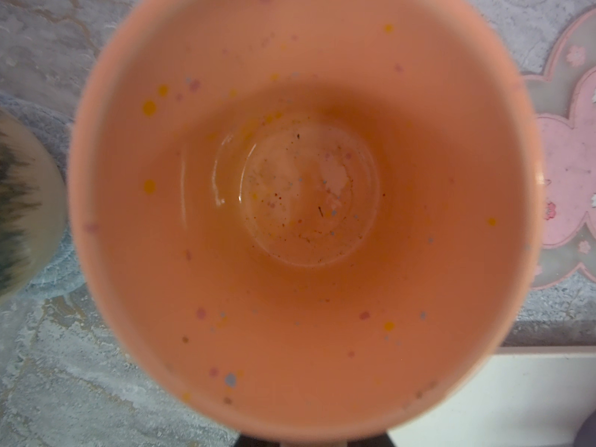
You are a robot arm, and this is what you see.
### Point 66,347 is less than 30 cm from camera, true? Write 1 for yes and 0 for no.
1

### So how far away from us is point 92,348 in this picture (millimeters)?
about 171 mm

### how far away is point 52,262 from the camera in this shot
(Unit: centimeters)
about 15.6 cm

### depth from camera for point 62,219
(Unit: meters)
about 0.130 m

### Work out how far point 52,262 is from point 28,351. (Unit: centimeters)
about 6.5 cm

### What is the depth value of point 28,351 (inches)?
about 6.8 in

